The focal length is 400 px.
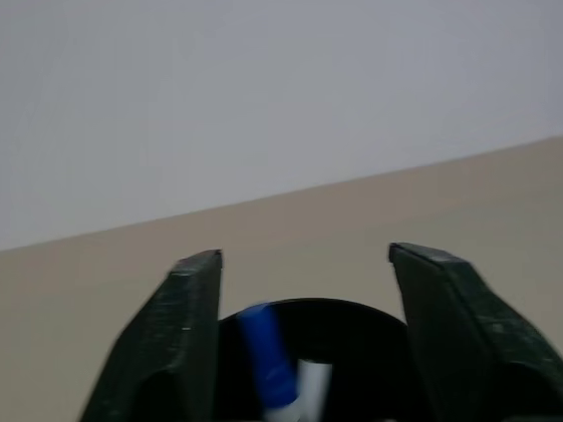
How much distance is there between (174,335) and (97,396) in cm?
1.4

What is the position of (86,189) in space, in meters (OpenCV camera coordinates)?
(-0.271, -0.029, 0.540)

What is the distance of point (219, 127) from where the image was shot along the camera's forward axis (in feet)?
1.836

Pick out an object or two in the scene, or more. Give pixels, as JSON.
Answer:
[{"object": "white barrel", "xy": [313, 384]}]

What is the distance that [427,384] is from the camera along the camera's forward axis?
8.3 centimetres

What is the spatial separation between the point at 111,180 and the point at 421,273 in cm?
53.4

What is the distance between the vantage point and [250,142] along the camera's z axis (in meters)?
0.580

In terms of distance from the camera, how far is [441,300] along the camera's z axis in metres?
0.075

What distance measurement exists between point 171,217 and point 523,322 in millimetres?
512

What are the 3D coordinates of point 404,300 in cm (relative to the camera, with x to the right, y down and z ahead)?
(3.1, 2.2, 9.9)

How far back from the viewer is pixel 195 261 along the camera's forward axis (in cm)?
8.7

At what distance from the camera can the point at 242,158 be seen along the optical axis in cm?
58.6

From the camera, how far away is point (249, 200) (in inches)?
22.42

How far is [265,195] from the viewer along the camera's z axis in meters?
0.583
